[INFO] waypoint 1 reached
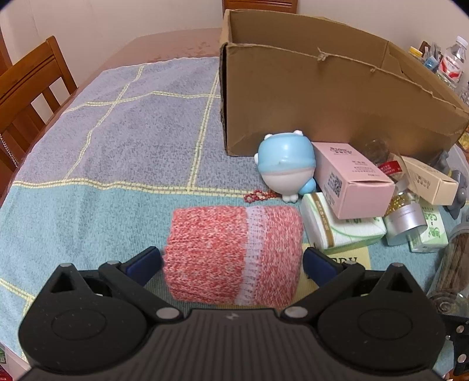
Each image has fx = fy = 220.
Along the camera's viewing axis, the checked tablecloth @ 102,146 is 210 mm out.
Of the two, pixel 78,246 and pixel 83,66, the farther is pixel 83,66.
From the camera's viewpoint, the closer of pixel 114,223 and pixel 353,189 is pixel 353,189.
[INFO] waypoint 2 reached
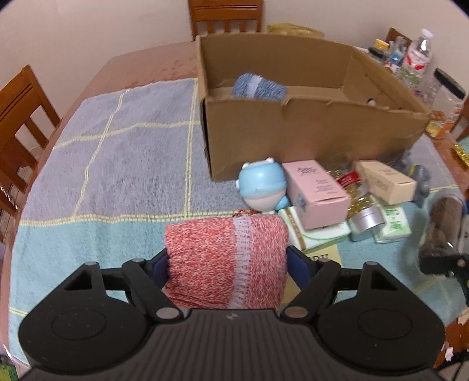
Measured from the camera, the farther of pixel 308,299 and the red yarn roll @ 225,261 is the red yarn roll @ 225,261.
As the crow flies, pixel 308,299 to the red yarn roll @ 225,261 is 68 mm.
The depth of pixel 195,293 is 124 mm.
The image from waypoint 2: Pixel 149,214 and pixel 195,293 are 122 mm apart.
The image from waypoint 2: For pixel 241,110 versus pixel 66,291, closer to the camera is pixel 66,291.
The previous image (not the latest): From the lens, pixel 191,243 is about 118 mm away.
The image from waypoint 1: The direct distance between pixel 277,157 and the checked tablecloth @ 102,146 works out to 190 mm.
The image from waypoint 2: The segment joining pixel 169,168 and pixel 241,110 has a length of 128 mm.
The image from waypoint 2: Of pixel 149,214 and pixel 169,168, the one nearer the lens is pixel 149,214.
